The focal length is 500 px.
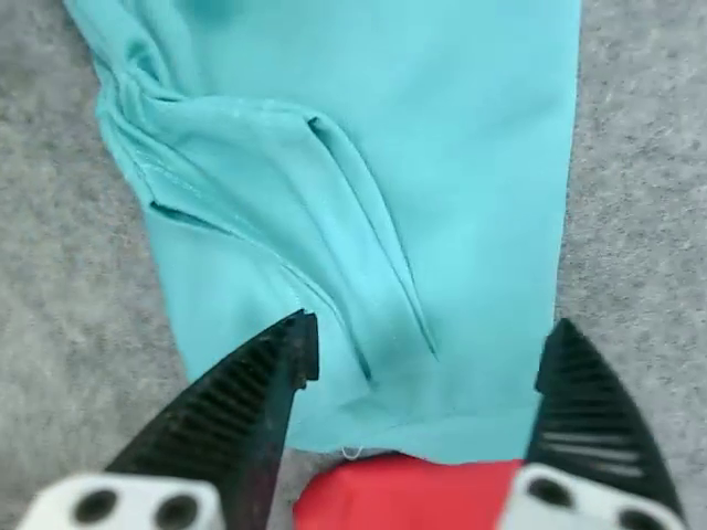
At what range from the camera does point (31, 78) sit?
0.151 m

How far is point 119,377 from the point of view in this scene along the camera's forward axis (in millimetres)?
202

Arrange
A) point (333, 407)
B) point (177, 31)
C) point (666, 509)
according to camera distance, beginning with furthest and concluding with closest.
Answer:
point (333, 407)
point (177, 31)
point (666, 509)

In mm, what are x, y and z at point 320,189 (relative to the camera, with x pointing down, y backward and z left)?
(-22, -161, 9)

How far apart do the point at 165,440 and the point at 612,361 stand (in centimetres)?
17.5

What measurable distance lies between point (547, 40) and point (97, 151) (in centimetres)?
14.1

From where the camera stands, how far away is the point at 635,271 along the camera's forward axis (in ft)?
0.587

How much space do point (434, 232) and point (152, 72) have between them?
0.101m

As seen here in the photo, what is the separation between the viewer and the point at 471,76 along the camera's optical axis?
14.9cm

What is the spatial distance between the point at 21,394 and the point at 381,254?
0.528ft

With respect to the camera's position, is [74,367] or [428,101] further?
[74,367]

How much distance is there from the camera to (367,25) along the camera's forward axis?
0.143 m

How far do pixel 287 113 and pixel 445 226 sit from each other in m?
0.063

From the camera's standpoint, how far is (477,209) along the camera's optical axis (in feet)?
0.544

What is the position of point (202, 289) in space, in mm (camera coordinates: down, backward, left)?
(11, -177, 51)

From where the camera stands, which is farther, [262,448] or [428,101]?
[428,101]

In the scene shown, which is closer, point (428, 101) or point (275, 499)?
point (428, 101)

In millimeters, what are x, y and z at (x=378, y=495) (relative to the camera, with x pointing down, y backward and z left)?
(99, -210, -13)

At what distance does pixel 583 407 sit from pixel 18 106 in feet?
0.571

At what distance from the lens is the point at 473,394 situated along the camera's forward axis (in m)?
0.192

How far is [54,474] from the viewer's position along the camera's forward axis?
228 mm

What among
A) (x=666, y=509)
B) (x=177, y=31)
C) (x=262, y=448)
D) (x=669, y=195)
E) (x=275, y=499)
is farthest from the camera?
(x=275, y=499)

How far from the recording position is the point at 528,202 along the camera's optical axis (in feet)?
0.541
